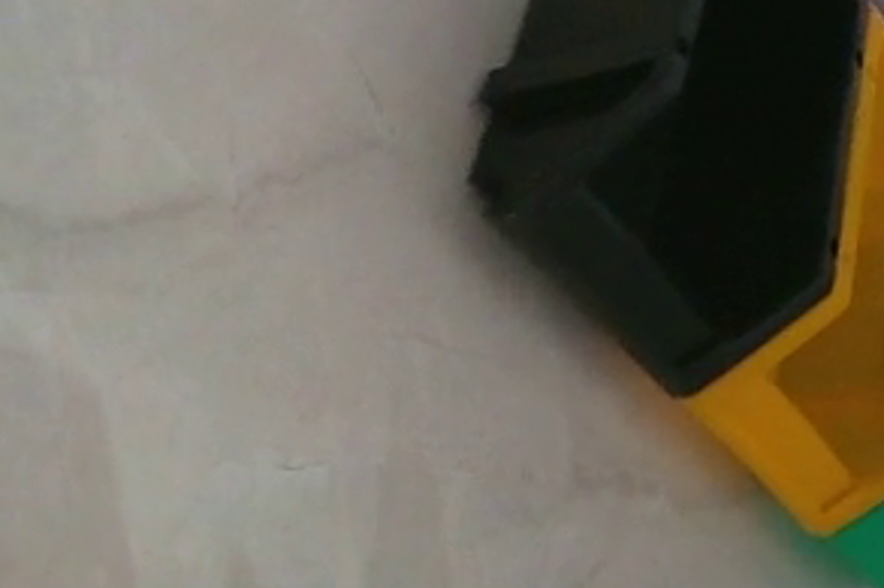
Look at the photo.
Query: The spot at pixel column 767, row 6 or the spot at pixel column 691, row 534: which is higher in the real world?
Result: the spot at pixel column 767, row 6
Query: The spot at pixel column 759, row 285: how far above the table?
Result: 63 mm
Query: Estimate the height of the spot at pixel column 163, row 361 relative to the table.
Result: 0 mm
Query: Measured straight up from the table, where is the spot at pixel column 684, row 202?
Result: 36 mm
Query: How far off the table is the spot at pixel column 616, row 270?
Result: 44 mm
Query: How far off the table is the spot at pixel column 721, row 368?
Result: 54 mm
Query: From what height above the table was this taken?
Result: 248 mm
